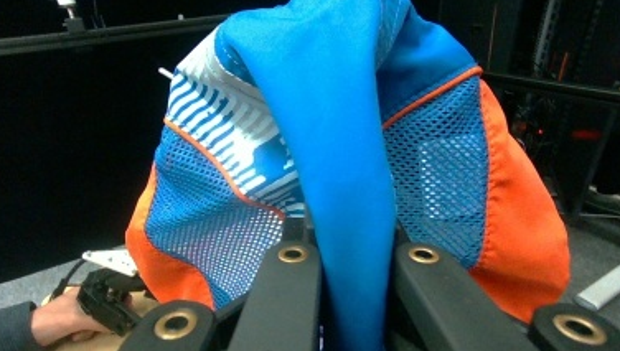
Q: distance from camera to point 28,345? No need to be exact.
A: 467 millimeters
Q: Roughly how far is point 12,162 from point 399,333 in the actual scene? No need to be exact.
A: 1426 millimeters
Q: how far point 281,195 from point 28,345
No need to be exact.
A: 564 millimeters
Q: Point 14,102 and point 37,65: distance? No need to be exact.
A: 138 millimeters
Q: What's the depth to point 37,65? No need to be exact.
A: 1042 millimeters
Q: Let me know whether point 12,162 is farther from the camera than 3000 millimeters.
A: no
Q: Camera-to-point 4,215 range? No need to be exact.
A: 1183 millimeters
